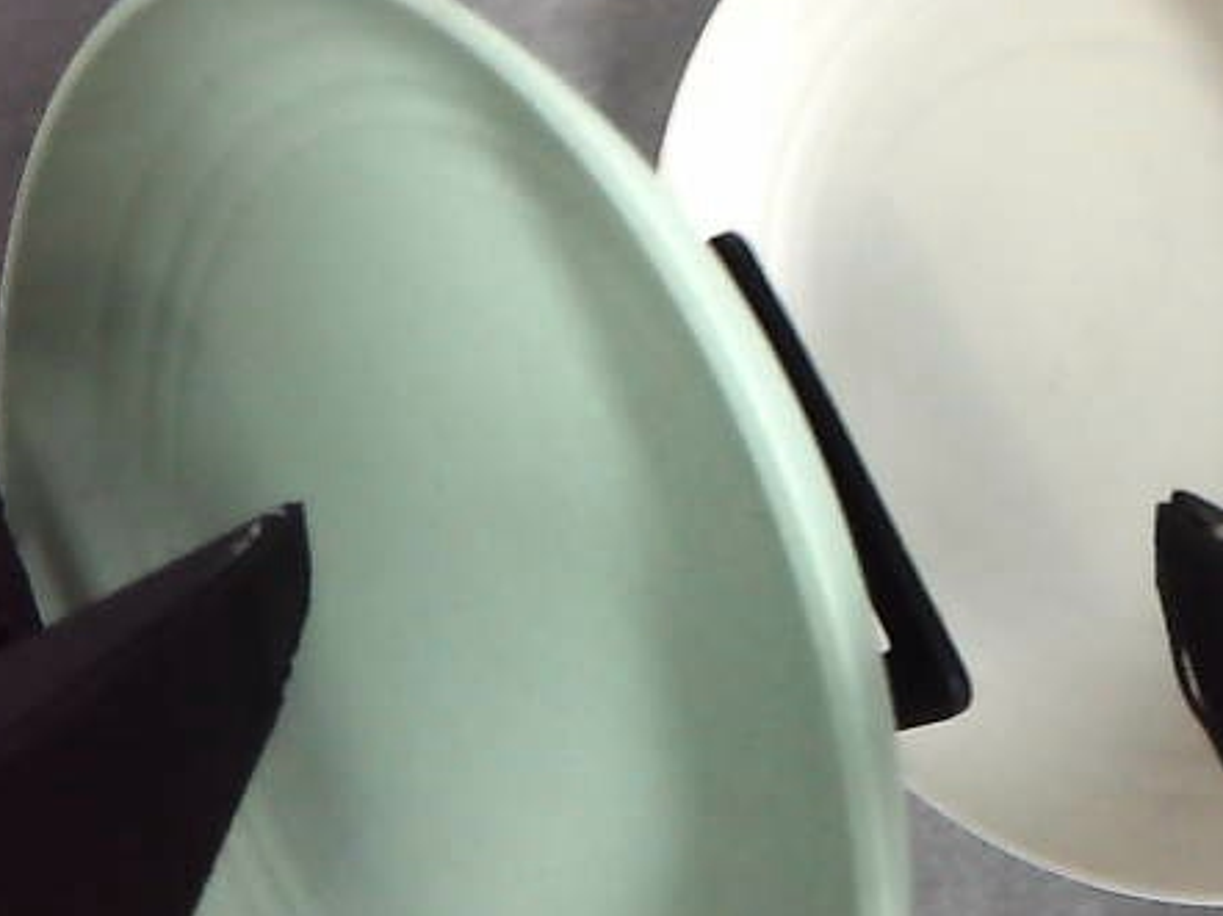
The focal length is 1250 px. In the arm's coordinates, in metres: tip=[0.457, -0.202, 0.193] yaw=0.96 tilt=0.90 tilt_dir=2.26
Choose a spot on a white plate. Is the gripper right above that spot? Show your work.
White plate: at (1138, 159)
Spot straight below the gripper: (737, 541)
Gap right in the image ≈ 0.091 m
Gap up in the image ≈ 0.092 m
Image right, in the arm's axes = (cos(yaw), sin(yaw)) = (cos(0.96), sin(0.96)) = (0.574, 0.819)
Image up, in the arm's axes = (-sin(yaw), cos(yaw)) = (-0.819, 0.574)
Move = gap right · image right + gap up · image up = 0.091 · (0.574, 0.819) + 0.092 · (-0.819, 0.574) = (-0.023, 0.127) m
New position = tip + move = (0.457, -0.202) + (-0.023, 0.127) = (0.434, -0.075) m
Distance to move = √((-0.023)² + 0.127²) = 0.129 m
Lined up (within 0.02 m)? 0.129 ≥ 0.02, so no
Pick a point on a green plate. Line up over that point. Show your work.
Green plate: at (338, 264)
Spot straight below the gripper: (737, 541)
Gap right in the image ≈ -0.046 m
Gap up in the image ≈ 0.051 m
Image right, in the arm's axes = (cos(yaw), sin(yaw)) = (cos(0.96), sin(0.96)) = (0.574, 0.819)
Image up, in the arm's axes = (-sin(yaw), cos(yaw)) = (-0.819, 0.574)
Move = gap right · image right + gap up · image up = -0.046 · (0.574, 0.819) + 0.051 · (-0.819, 0.574) = (-0.068, -0.008) m
New position = tip + move = (0.457, -0.202) + (-0.068, -0.008) = (0.389, -0.210) m
Distance to move = √((-0.068)² + (-0.008)²) = 0.068 m
Already lined up (within 0.02 m)? 0.068 ≥ 0.02, so no
